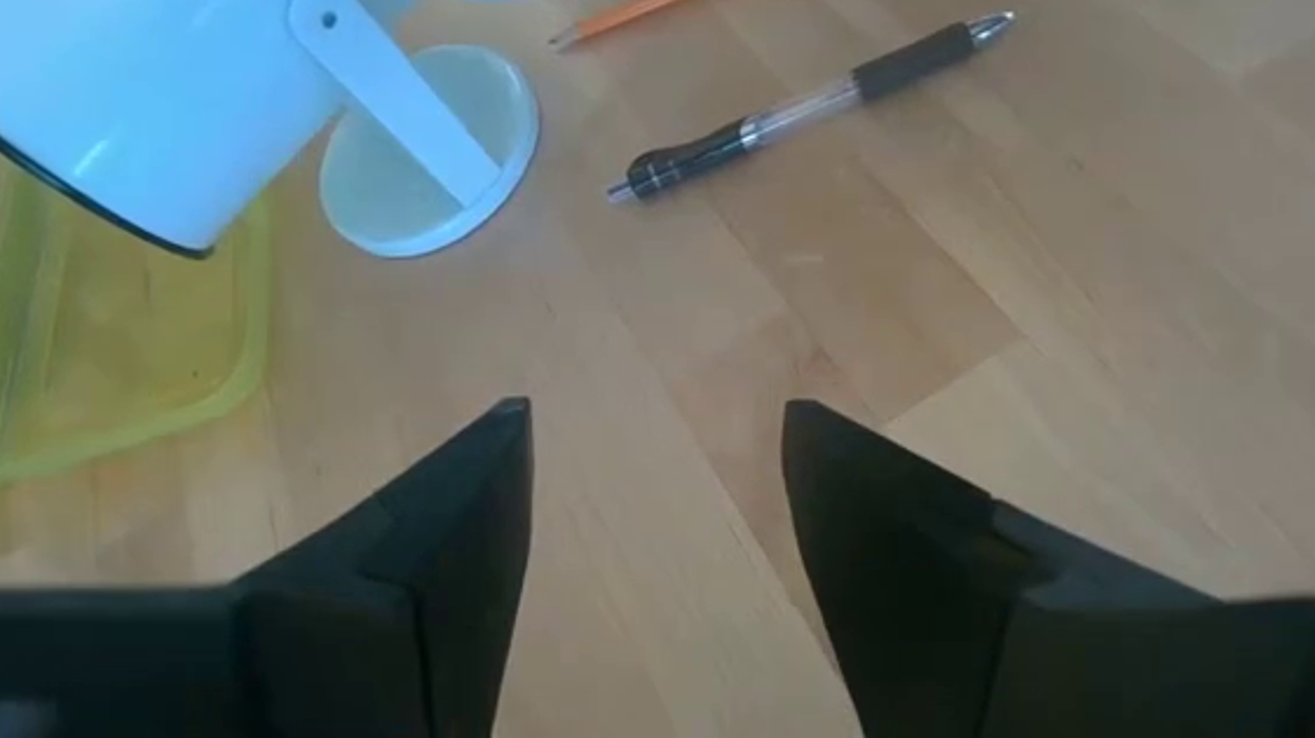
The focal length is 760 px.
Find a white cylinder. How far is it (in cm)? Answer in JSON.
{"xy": [78, 10], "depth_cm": 18.6}
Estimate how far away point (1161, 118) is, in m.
0.221
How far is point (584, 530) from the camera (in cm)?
23.3
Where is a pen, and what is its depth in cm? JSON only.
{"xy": [673, 165], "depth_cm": 27.1}
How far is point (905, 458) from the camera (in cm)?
8.5
